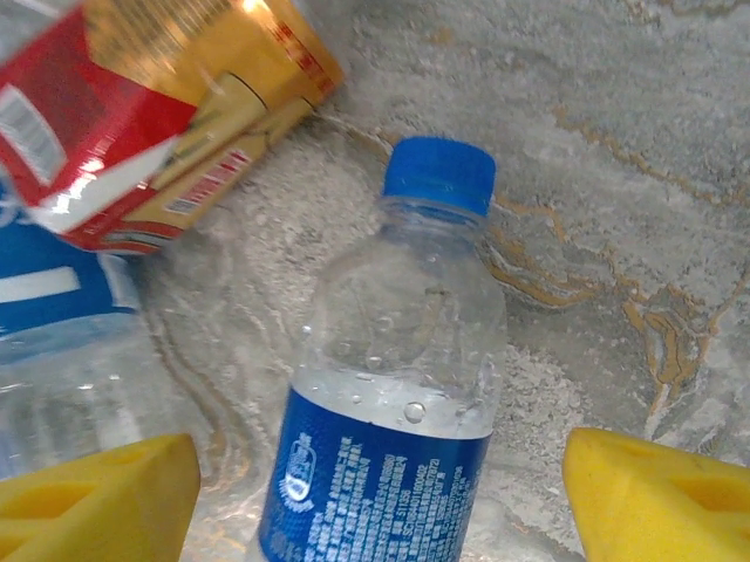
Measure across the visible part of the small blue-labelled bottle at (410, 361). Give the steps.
Real span ≈ 4.9 cm
Edges: (305, 338), (499, 381)
Span in the image = sqrt((499 - 305)^2 + (381 - 338)^2) = 199 px
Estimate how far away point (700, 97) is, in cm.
13.6
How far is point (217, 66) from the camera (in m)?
0.113
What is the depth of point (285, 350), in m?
0.165
